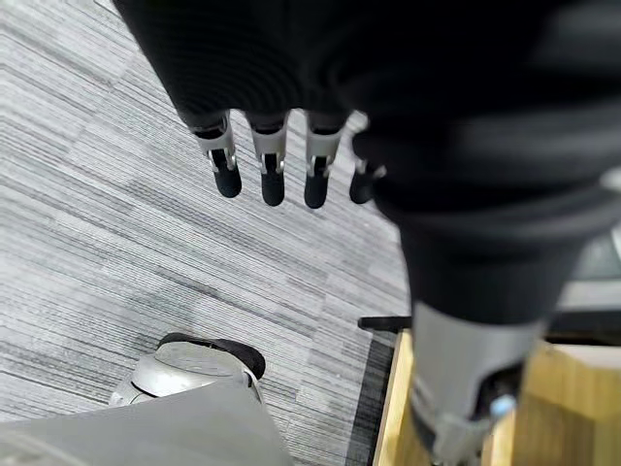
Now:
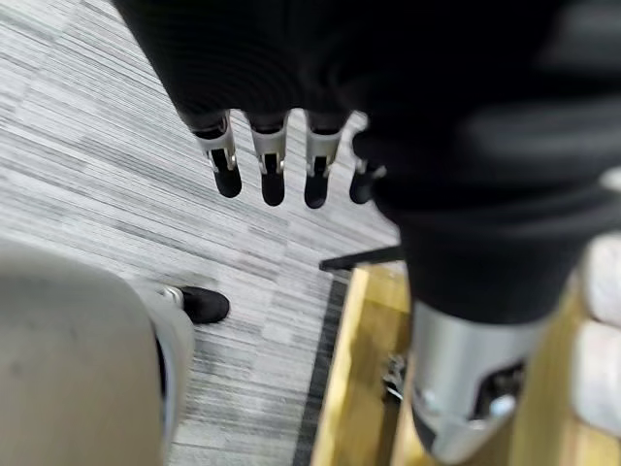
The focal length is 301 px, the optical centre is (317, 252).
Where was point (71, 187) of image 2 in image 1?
[115, 230]
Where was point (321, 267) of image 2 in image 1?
[360, 325]
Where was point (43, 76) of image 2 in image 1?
[98, 119]
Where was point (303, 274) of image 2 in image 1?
[341, 331]
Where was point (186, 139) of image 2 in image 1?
hidden
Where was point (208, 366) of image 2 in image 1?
hidden
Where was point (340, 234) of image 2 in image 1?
[379, 289]
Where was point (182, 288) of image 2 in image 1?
[216, 343]
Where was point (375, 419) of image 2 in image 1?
out of view
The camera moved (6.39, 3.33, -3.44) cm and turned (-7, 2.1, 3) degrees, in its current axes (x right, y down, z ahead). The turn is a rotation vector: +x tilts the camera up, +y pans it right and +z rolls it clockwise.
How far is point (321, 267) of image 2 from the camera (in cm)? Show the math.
In image 1: (360, 325)
Lens distortion: small
Corrected for the turn = (360, 325) rotated by (7, -2.1, -3) degrees = (351, 285)
Shift in x = 351 − 321 = 30 px
Pixels from centre = 351 − 317 = 34 px
Depth = (focal length × move right − pixels from centre × move ahead) ÷ shift = (301 × 6.39 − 34 × (-3.44)) ÷ 30 = (1923.39 − (-116.96)) ÷ 30 = 2040.35 ÷ 30 = 68.0 cm
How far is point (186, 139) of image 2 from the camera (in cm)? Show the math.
In image 1: hidden, so can't triangulate
Estimated depth ≈ 60.4 cm
